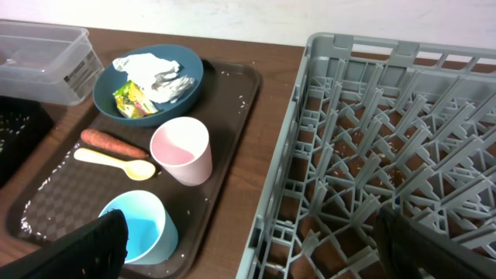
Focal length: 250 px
Making a two-panel strip of the carrot and the pink cup arranged as they are in the photo, which panel goes on the left, the carrot or the pink cup?
the carrot
Does moving the pink cup a short way to the left in the image take it farther from the carrot?
no
